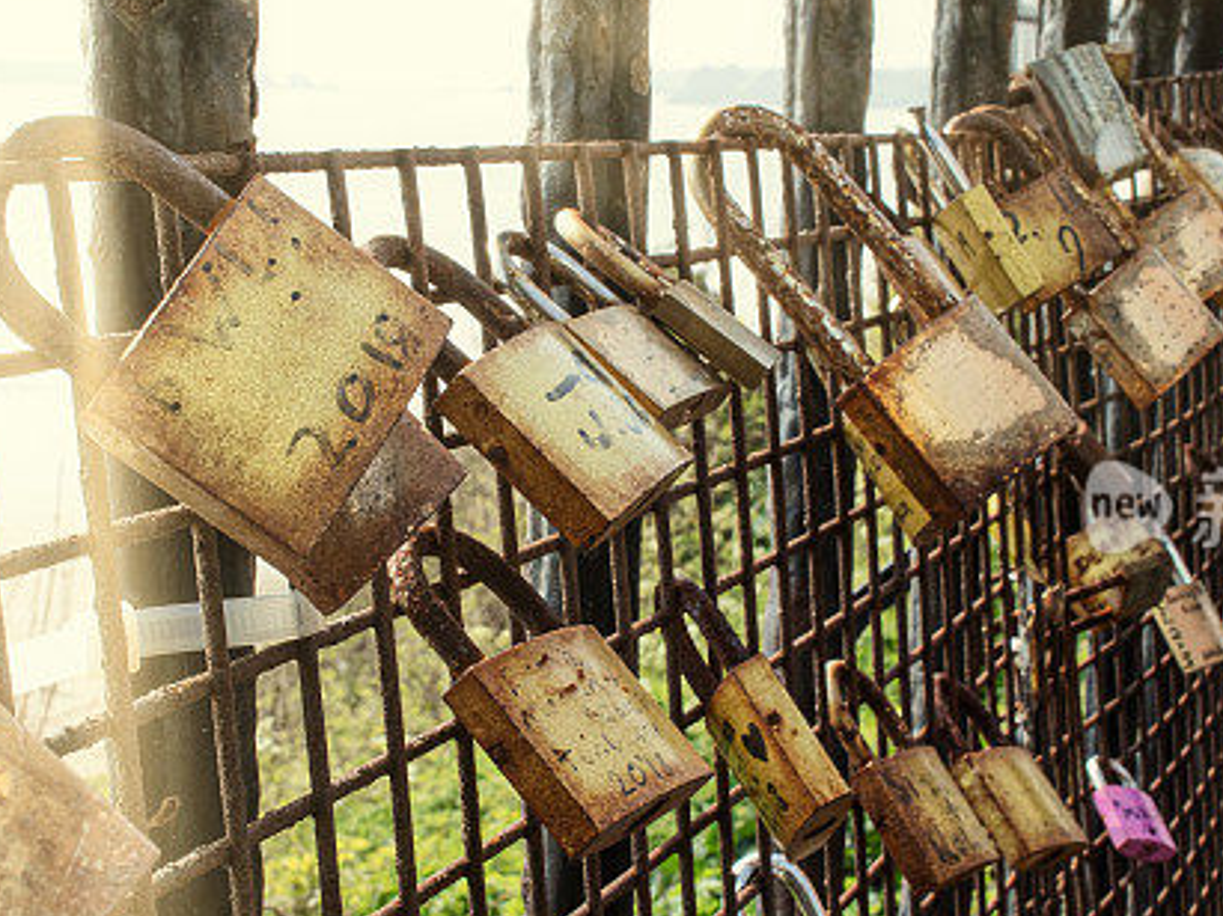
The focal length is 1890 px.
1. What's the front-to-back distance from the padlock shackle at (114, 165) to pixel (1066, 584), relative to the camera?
313 mm
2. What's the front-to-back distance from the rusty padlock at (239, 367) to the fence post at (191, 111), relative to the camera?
60 mm
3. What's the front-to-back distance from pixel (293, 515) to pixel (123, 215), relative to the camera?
52 mm
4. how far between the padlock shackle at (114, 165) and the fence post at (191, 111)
49 mm
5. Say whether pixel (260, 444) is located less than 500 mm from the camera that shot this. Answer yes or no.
Yes
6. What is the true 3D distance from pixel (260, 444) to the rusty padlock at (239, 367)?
11 mm
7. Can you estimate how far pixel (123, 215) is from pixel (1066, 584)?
368 mm
